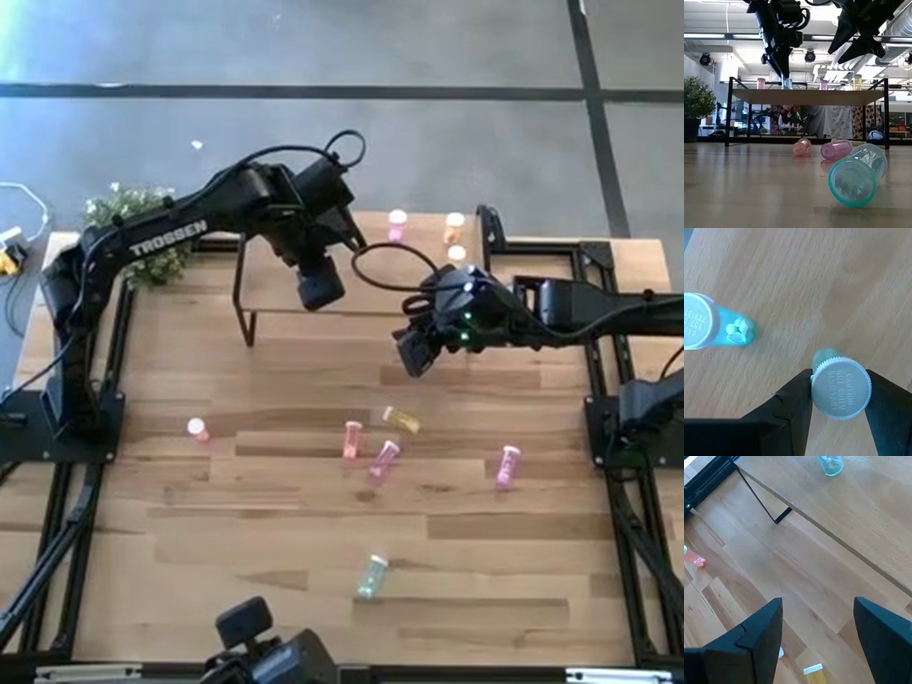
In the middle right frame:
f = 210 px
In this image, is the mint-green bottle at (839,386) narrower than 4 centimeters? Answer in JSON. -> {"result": true}
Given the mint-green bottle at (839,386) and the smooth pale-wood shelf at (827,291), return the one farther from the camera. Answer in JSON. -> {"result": "smooth pale-wood shelf"}
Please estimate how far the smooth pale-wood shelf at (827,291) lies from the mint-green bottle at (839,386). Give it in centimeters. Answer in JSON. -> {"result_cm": 8.2}
